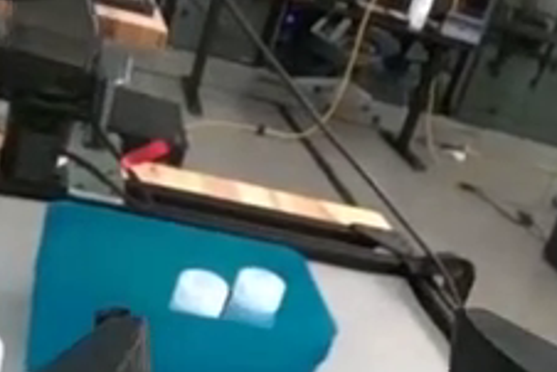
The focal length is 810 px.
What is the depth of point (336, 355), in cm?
63.9
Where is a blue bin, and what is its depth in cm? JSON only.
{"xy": [230, 365], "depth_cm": 49.9}
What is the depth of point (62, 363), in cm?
8.5
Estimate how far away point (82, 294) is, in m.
0.465
